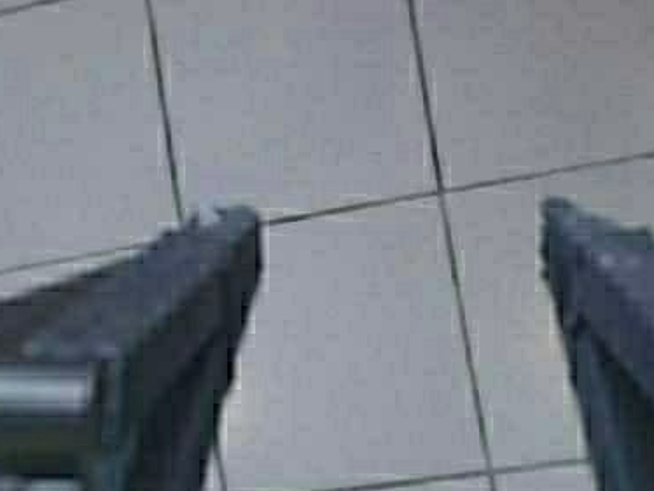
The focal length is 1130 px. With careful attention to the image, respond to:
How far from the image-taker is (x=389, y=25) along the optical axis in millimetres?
1155

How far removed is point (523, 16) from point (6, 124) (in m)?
0.582

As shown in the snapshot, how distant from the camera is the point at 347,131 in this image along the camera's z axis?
1175 millimetres

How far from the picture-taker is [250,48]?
119.6 cm

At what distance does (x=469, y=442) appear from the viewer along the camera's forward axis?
1162 millimetres

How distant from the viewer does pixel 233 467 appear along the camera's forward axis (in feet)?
4.055

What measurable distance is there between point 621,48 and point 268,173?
38.9 cm

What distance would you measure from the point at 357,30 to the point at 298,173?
16.3 cm

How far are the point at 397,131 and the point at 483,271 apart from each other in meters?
0.169

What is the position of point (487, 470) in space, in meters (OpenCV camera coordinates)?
(0.163, 0.230, 1.154)

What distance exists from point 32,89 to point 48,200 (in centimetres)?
12.2

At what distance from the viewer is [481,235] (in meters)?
1.145

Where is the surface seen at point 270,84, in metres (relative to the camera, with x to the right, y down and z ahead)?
(-0.060, -0.170, 1.194)

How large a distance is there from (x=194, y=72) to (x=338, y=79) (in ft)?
0.520

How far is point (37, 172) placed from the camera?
1.272m

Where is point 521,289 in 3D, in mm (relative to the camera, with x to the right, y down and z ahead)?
(197, 45, 1137)

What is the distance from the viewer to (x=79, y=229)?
126.3cm

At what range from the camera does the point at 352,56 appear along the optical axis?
1168 millimetres
